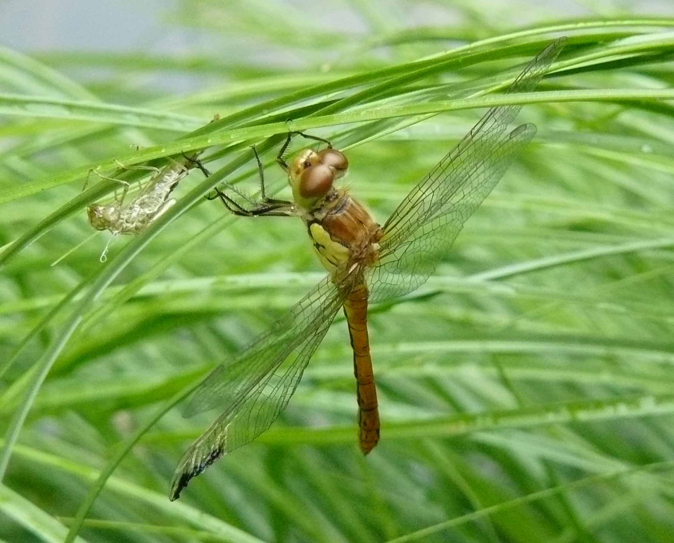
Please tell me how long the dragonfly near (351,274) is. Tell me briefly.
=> The physical length of the dragonfly near (351,274) comes to roughly 5.6 centimeters.
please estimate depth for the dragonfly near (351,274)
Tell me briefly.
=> The estimated depth of the dragonfly near (351,274) from the camera is 11.2 centimeters.
